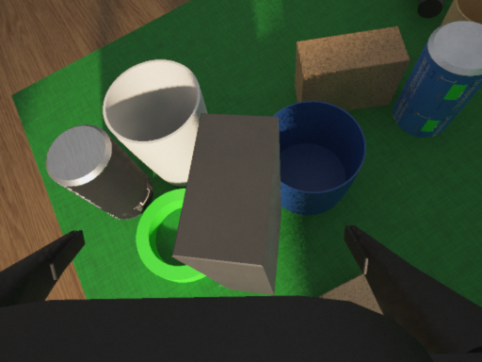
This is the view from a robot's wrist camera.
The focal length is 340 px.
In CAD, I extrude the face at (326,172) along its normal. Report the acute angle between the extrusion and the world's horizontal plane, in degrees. 90
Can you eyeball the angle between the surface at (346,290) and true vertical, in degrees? 90
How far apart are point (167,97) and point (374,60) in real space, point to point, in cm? 23.5
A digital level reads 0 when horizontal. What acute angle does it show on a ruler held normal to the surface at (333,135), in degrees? 3
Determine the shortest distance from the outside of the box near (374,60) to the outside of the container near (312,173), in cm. 3.6
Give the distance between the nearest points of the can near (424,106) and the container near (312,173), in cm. 8.1
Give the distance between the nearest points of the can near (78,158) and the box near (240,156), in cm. 11.3
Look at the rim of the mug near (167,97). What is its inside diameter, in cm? 9.2
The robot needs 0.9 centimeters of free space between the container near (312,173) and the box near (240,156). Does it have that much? no
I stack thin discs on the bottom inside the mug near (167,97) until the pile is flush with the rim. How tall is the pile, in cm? 12.3
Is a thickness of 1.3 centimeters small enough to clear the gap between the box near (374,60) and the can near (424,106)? no
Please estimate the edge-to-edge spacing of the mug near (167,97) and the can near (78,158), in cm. 0.6
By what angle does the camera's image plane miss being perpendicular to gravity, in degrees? 23
